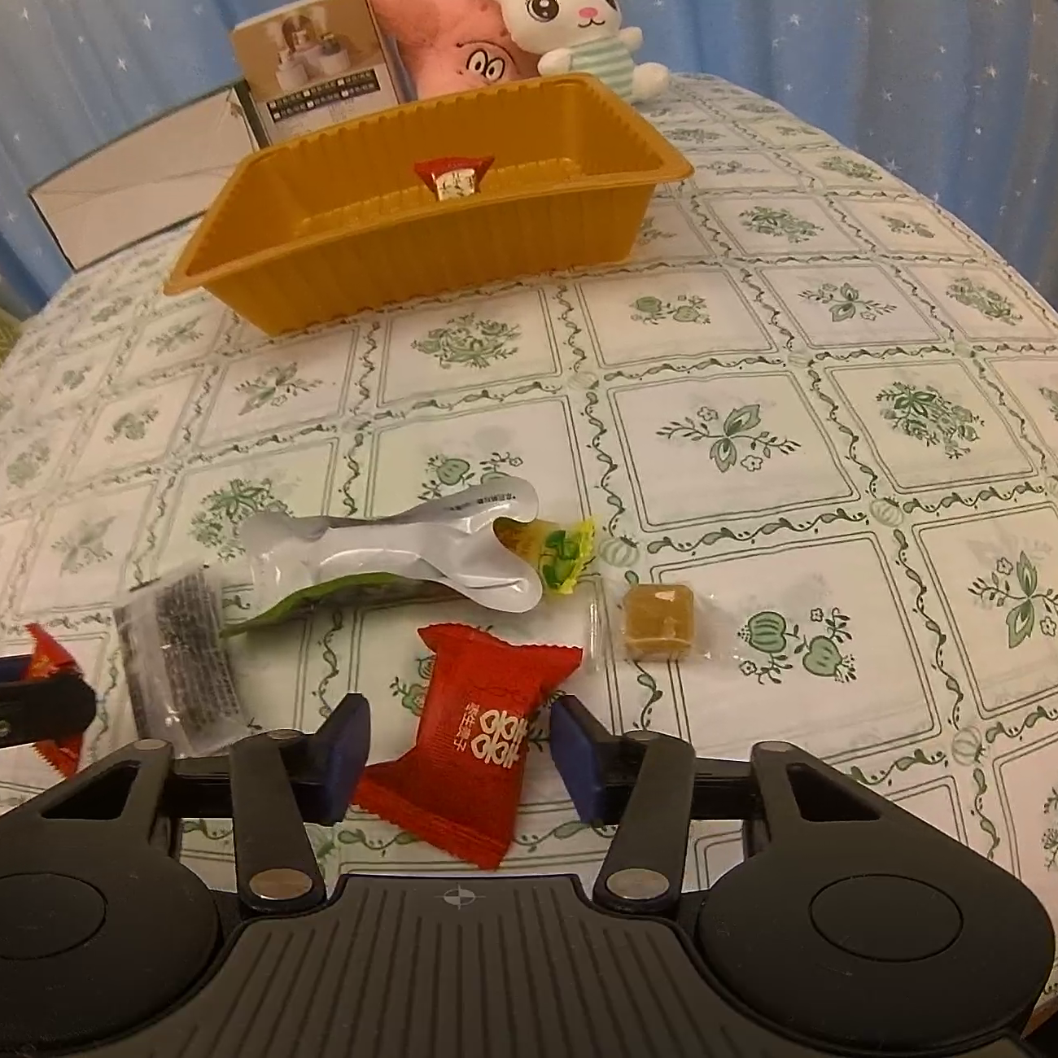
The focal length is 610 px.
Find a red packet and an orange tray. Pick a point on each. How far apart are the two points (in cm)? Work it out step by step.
Red packet: at (452, 791), depth ≈ 15.3 cm
Orange tray: at (376, 229), depth ≈ 25.5 cm
Offset across the image ≈ 22.1 cm
Depth offset = 25.5 - 15.3 = 10.2 cm
Distance = sqrt(offset across the image^2 + depth offset^2) = sqrt(22.1^2 + 10.2^2) = 24.3 cm
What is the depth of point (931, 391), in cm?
20.3
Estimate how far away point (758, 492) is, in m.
0.198
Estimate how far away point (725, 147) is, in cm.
36.4
